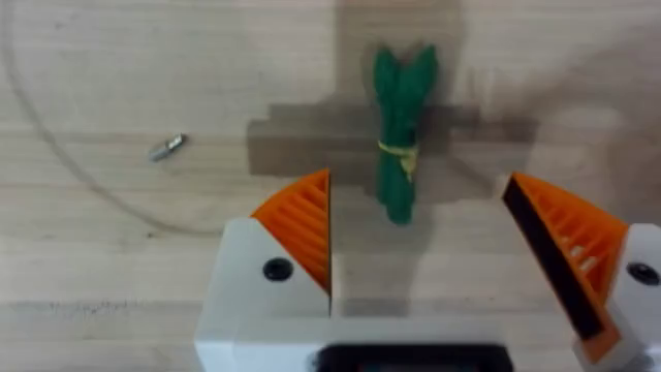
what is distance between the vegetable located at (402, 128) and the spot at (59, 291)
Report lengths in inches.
10.5 in
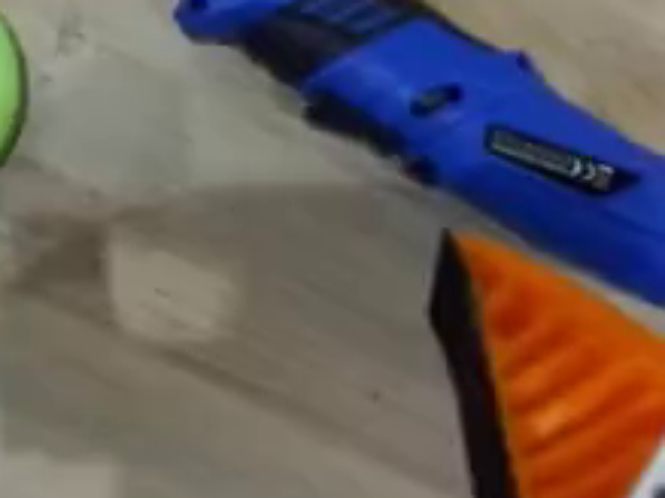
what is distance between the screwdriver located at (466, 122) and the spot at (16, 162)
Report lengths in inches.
5.9 in
